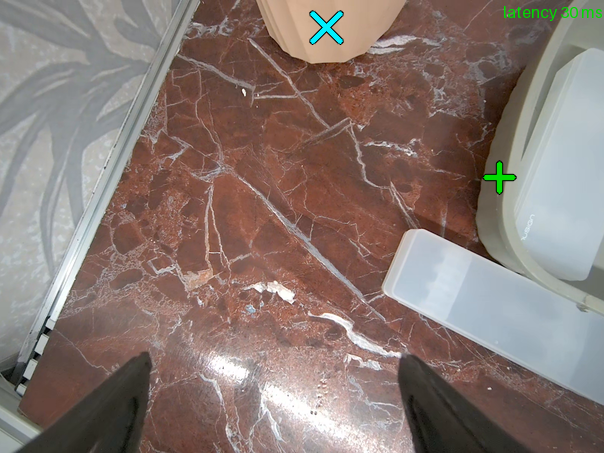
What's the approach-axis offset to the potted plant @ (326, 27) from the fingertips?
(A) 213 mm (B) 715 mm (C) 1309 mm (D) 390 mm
(A)
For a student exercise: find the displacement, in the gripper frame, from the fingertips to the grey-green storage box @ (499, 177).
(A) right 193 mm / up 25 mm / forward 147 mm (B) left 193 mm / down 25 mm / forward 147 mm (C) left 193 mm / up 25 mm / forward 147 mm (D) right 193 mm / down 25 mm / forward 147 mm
(A)
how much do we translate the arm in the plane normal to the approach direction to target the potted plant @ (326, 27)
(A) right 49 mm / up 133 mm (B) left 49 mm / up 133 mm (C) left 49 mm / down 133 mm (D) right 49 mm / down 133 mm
(A)
